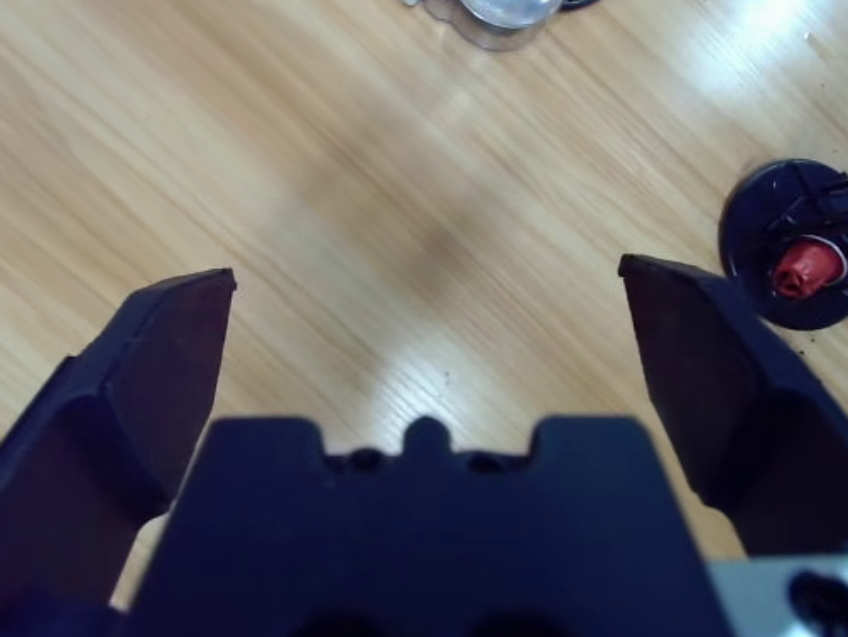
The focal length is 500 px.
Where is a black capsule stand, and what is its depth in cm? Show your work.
Pixel: (791, 200)
Edge pixels: (833, 169), (840, 319)
Size in pixels = √((840 − 833)² + (319 − 169)²) = 150 px
Actual size ≈ 9.7 cm
Distance from the camera = focal length × actual size / size in pixels = 500 × 9.7 / 150 = 32.3 cm
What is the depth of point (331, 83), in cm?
29.8
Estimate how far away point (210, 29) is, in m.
0.291
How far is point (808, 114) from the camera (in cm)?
33.4
